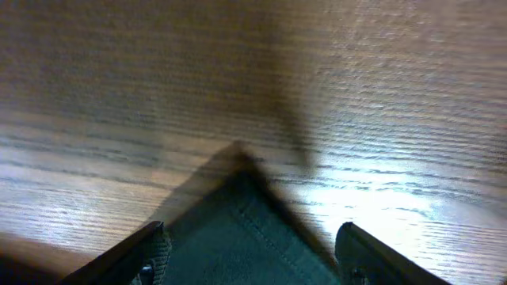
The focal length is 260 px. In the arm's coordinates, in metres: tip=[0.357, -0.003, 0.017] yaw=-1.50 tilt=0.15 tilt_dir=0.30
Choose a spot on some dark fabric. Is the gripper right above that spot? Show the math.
Dark fabric: pixel (238, 246)
Spot straight below the gripper: (252, 203)
Error right in the image ≈ -0.007 m
Error up in the image ≈ -0.024 m
Image right, in the arm's axes = (cos(yaw), sin(yaw)) = (cos(-1.50), sin(-1.50)) = (0.071, -0.997)
Image up, in the arm's axes = (-sin(yaw), cos(yaw)) = (0.997, 0.071)
Move = error right × image right + error up × image up = -0.007 × (0.071, -0.997) + (-0.024) × (0.997, 0.071) = (-0.024, 0.005) m
New position = tip + move = (0.357, -0.003) + (-0.024, 0.005) = (0.333, 0.002) m
Length of the move = √((-0.024)² + 0.005²) = 0.025 m
Lined up (within 0.02 m)? 0.025 ≥ 0.02, so no
